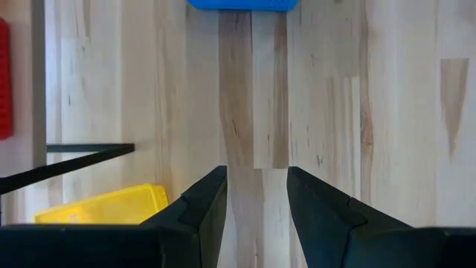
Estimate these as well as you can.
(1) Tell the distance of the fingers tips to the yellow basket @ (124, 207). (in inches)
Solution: 11.2 inches.
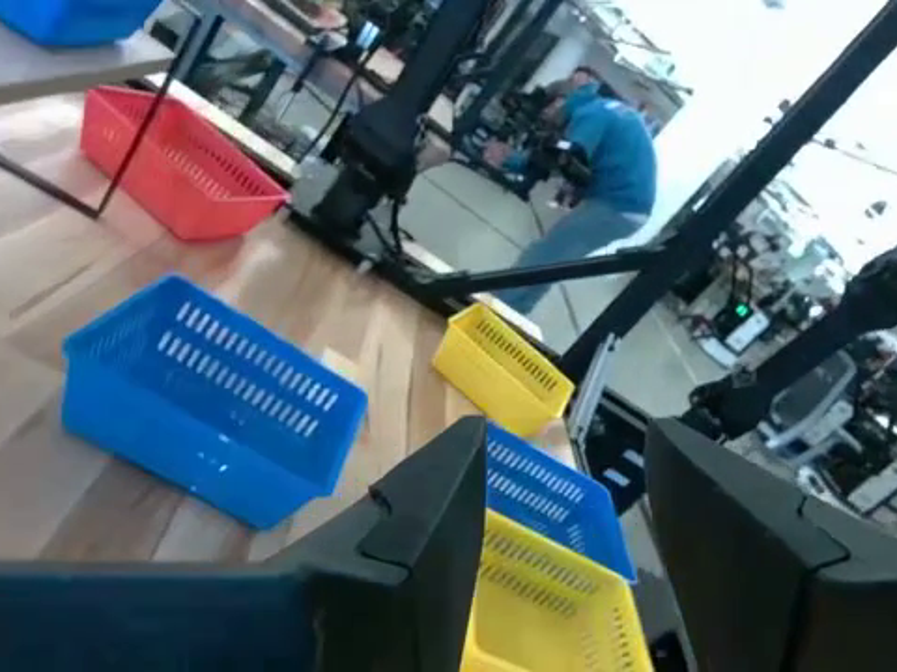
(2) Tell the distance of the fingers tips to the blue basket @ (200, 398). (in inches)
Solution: 14.9 inches.
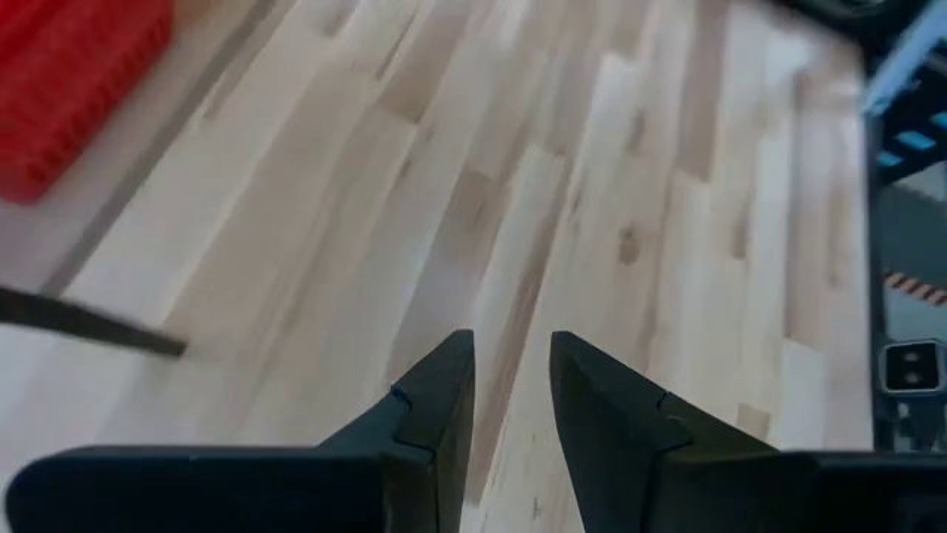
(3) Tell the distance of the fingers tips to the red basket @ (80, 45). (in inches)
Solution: 6.2 inches.
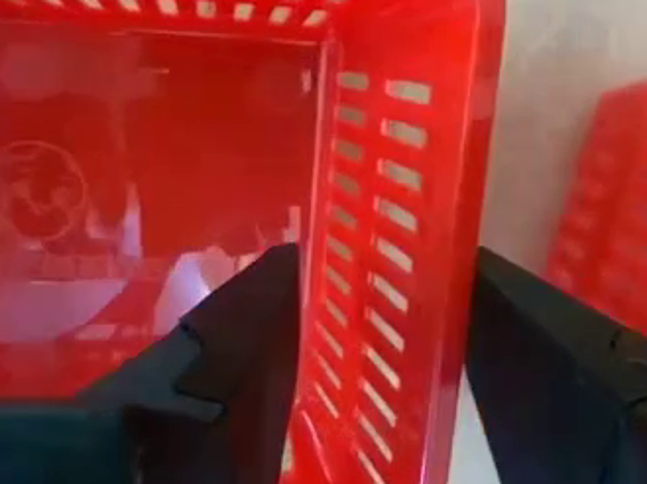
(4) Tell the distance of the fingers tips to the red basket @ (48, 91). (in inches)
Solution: 3.1 inches.
